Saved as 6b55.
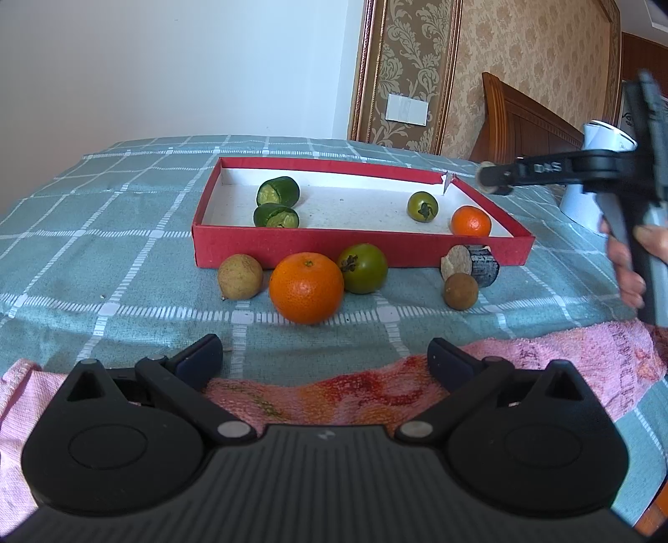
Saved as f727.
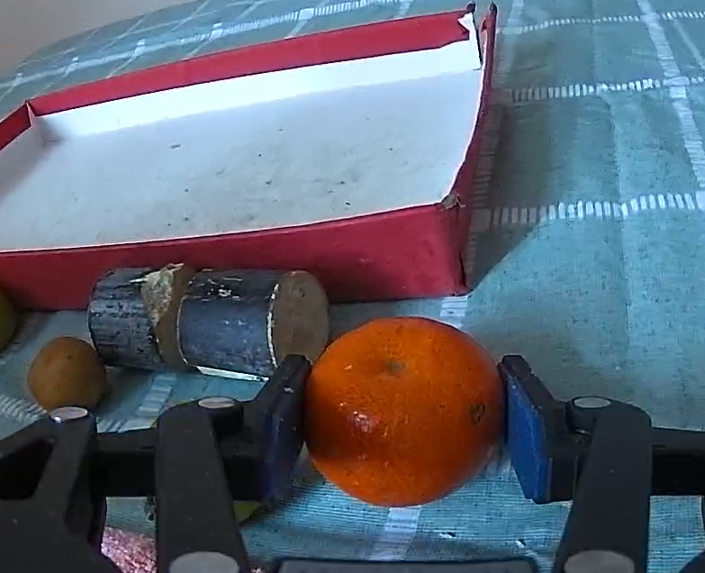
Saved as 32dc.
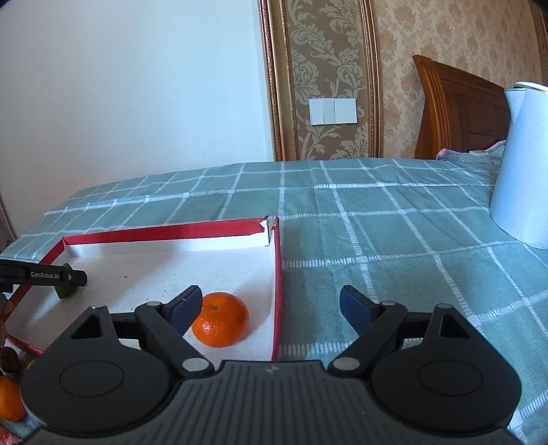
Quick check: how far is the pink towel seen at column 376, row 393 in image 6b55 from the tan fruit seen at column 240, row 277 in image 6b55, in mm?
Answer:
Roughly 100 mm.
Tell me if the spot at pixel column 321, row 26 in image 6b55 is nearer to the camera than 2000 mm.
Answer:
yes
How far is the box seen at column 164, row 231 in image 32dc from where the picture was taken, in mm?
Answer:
Around 285 mm.
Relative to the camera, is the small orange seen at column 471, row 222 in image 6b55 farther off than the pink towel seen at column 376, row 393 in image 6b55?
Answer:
yes
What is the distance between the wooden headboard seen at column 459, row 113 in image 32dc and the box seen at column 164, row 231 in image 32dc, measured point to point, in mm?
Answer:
Looks like 1164 mm.
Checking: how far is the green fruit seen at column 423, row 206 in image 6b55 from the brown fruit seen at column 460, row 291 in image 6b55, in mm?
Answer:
~137 mm
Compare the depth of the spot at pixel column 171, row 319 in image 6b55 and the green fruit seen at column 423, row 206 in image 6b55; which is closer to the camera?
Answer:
The spot at pixel column 171, row 319 in image 6b55 sits closer.
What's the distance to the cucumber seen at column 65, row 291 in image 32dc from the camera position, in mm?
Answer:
The depth is 217 mm.
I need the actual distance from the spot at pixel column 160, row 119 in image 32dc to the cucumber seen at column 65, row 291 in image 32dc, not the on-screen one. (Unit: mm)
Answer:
Approximately 682 mm.
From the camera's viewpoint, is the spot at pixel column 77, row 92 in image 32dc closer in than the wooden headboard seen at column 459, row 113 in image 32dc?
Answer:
yes
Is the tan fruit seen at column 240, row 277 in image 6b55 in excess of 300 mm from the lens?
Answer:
no
